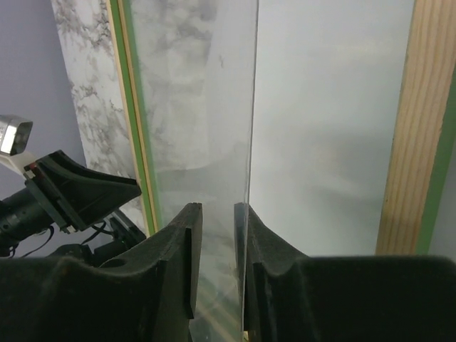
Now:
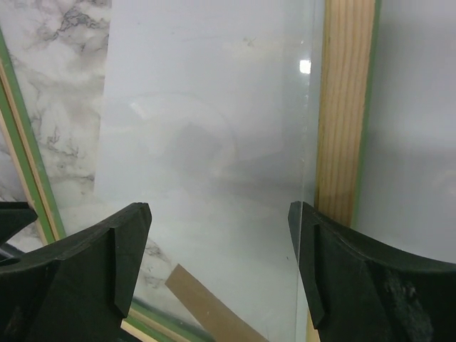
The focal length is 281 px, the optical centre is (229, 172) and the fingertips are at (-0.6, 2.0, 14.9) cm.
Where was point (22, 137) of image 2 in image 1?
[138, 126]
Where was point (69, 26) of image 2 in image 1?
[181, 37]
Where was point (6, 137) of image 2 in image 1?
[127, 124]
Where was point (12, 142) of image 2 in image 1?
[131, 129]
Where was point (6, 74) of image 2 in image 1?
[133, 74]
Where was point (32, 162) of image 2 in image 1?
[143, 147]
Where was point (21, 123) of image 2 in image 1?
[139, 115]
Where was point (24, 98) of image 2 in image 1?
[143, 95]
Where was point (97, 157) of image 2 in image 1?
[190, 150]
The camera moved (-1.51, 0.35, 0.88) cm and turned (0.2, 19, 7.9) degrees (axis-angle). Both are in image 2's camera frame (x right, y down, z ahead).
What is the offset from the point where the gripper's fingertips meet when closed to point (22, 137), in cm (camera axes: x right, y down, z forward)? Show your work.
Match in image 1: (138, 126)
Lens distortion: small, but the point shifts too little to triangulate reliably
Depth by eye ≈ 28.7 cm
Right of the camera ≈ -21.5 cm
Down from the camera ≈ -3.7 cm
Offset = (right, down, depth) − fingertips = (-21.5, -3.7, 28.7) − (-0.6, 2.0, 14.9) = (-20.9, -5.7, 13.8) cm
Would the fingertips close on that exact spot? no
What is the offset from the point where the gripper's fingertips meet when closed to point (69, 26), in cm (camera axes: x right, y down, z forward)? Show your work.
Match in image 1: (181, 37)
Lens distortion: small, but the point shifts too little to triangulate reliably
Depth by eye ≈ 21.2 cm
Right of the camera ≈ -12.3 cm
Down from the camera ≈ -11.2 cm
Offset = (right, down, depth) − fingertips = (-12.3, -11.2, 21.2) − (-0.6, 2.0, 14.9) = (-11.7, -13.2, 6.3) cm
Would the fingertips close on that exact spot? no
